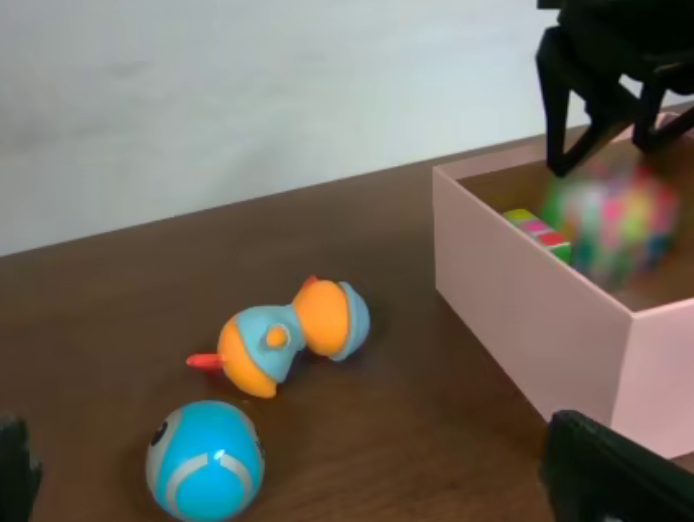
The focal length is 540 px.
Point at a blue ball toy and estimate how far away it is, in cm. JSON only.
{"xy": [206, 452], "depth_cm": 25.0}
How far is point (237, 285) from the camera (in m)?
0.476
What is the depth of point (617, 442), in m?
0.078
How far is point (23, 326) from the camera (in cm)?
47.3
